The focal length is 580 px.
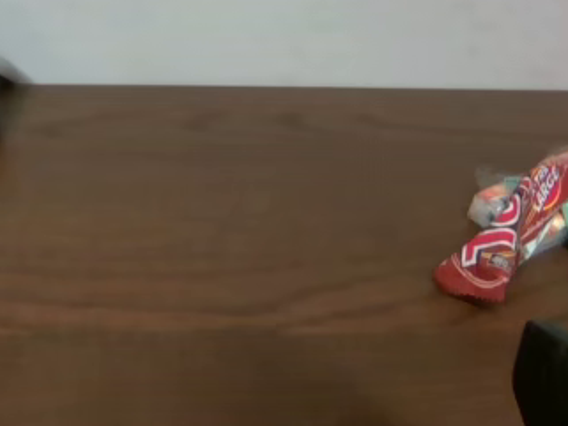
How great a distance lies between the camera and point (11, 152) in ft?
1.497

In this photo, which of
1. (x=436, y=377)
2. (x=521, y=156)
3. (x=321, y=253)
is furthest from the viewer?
(x=521, y=156)

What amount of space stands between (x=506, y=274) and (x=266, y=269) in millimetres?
140

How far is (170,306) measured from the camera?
1.102 feet

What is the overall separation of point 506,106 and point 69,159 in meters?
0.438

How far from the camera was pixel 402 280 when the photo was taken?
377 mm

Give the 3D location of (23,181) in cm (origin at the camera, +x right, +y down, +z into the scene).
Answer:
(-20.2, -2.4, 42.4)

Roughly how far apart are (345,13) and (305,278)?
32.0 cm

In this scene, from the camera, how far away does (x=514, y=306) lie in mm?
368

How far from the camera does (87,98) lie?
1.817ft

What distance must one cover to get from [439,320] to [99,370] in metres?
0.194

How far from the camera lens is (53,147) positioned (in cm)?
47.1

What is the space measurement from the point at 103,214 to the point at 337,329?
7.19 inches

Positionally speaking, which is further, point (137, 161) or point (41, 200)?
point (137, 161)

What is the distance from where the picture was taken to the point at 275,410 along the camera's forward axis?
0.288 metres

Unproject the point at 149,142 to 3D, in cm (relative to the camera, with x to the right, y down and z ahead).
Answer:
(-11.8, -6.2, 49.0)

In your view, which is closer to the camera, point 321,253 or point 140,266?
point 140,266

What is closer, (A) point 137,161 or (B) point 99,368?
(B) point 99,368

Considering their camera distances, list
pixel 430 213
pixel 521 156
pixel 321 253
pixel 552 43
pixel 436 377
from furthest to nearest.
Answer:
pixel 552 43 > pixel 521 156 > pixel 430 213 > pixel 321 253 > pixel 436 377

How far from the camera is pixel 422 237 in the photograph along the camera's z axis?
41.6 centimetres

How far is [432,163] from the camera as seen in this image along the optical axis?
503 millimetres

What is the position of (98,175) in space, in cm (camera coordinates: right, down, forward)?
(-14.8, -2.9, 44.1)

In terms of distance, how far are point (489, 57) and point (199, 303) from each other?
44.5 cm
